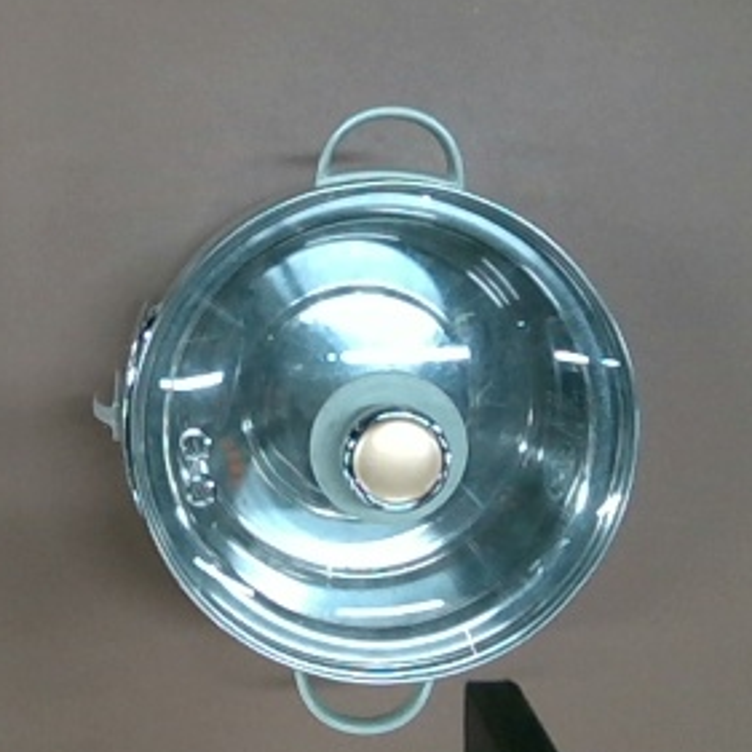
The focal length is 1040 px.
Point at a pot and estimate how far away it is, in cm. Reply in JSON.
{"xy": [384, 442], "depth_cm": 44.7}
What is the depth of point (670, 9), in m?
0.598
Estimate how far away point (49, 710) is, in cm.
62.9
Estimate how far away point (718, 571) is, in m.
0.617
